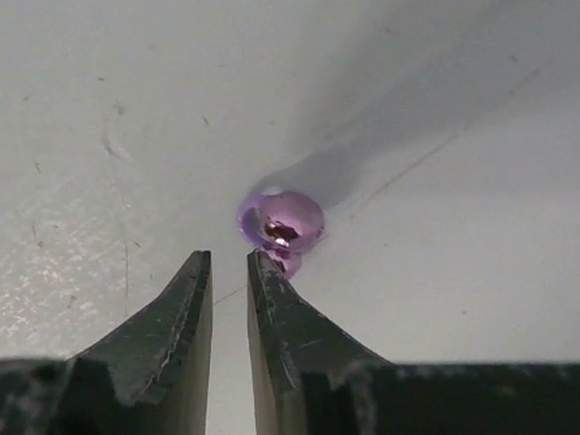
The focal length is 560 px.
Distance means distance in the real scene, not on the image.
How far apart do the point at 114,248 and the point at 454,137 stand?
0.377 feet

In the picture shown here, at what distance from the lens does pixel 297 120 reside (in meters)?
0.157

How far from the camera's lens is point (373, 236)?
0.174 metres

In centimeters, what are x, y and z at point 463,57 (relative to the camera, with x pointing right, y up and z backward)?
(4.3, 4.0, -14.3)

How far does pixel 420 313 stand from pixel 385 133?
6.4cm

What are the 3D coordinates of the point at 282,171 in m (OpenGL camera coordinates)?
(-0.003, 0.014, -0.166)

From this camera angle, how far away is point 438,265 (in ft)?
0.580

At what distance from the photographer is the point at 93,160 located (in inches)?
6.77

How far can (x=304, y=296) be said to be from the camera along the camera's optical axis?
18.9 centimetres

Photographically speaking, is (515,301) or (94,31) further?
(515,301)

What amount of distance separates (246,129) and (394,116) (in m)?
0.041

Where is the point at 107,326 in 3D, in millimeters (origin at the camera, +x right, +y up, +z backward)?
(-70, -42, -210)

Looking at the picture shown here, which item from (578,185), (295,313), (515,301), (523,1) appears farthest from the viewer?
(515,301)

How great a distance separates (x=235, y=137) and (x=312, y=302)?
0.063 metres

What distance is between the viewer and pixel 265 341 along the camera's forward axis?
8.8 cm

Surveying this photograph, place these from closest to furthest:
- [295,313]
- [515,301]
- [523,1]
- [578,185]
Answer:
[295,313]
[523,1]
[578,185]
[515,301]

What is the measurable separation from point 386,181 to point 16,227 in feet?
0.420

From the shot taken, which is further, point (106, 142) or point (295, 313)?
point (106, 142)

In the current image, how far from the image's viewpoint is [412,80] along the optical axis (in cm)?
14.8

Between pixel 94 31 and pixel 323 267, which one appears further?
pixel 323 267

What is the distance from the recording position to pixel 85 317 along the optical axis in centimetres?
20.9

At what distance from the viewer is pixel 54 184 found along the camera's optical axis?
178 millimetres

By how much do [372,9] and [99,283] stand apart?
131 mm
